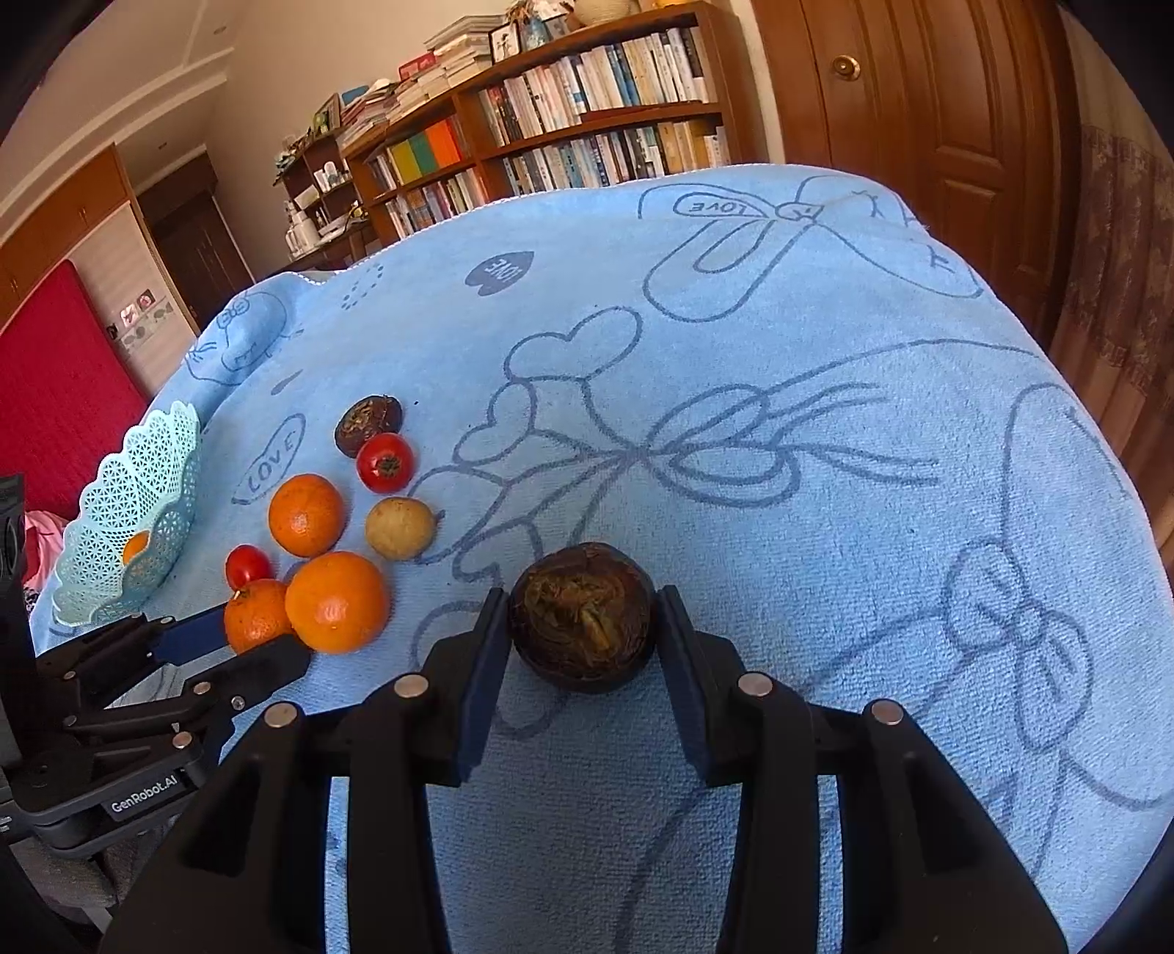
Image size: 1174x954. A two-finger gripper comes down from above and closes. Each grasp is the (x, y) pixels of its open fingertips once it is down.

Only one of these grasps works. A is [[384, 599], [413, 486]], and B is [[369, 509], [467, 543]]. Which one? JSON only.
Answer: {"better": "B", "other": "blocked"}

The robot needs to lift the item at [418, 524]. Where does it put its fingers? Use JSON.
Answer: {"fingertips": [[408, 484], [419, 594]]}

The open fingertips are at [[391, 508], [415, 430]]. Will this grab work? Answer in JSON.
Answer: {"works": true}

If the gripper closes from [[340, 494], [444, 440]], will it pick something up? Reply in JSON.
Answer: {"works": false, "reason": "blocked"}

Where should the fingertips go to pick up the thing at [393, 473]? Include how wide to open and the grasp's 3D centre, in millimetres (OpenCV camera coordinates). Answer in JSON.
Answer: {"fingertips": [[370, 514], [406, 431]], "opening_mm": 53, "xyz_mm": [-93, -6, 202]}

